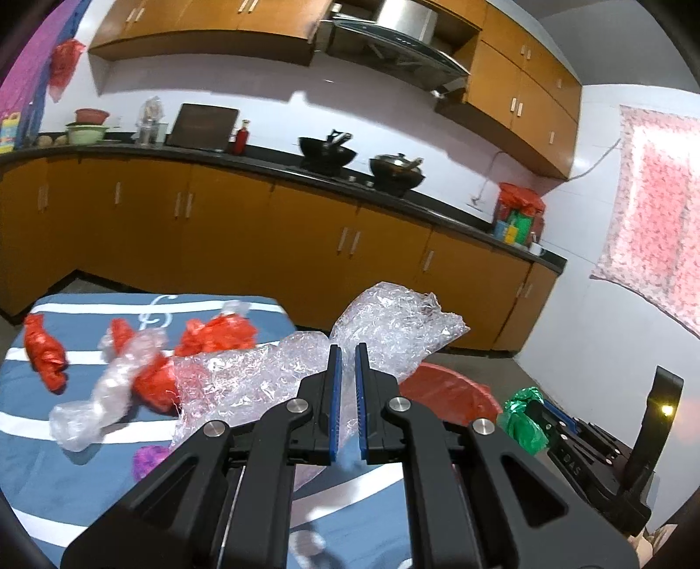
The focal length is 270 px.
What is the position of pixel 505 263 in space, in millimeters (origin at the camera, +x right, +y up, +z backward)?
(911, 123, -1389)

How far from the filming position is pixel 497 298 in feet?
4.852

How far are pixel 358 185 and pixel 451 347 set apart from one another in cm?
114.3

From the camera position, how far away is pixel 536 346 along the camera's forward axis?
160.5cm

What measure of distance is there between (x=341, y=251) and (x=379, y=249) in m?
0.178

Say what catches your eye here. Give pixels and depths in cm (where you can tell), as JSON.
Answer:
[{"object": "twisted clear wad", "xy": [105, 394]}, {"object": "blue striped table", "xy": [53, 482]}, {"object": "green bag", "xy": [523, 420], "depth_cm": 19.5}, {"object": "crumpled clear plastic sheet", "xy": [394, 324]}]

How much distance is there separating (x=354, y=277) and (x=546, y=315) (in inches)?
57.47

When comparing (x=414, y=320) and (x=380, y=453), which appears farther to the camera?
(x=414, y=320)

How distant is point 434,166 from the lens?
65.28 inches

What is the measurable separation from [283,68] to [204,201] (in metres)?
1.043

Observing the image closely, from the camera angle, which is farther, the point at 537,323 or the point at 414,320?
the point at 537,323

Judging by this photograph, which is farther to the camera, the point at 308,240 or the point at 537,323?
the point at 537,323

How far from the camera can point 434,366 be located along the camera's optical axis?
52.8 cm

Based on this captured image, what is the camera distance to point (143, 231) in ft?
3.228

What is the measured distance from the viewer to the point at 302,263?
1199 millimetres

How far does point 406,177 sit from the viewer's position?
1.307 m

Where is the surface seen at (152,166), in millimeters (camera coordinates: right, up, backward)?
(-881, 528, -881)

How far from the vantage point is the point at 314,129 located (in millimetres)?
1447
